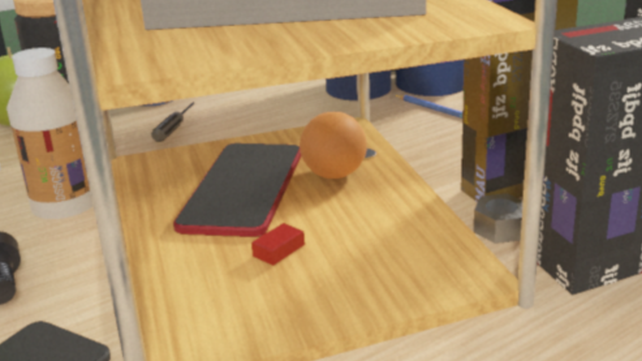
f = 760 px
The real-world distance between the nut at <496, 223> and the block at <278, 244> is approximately 162 millimetres.
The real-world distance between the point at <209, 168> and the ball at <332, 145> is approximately 127 millimetres.
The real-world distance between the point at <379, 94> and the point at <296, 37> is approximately 435 millimetres.
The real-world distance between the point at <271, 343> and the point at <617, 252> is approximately 238 millimetres.
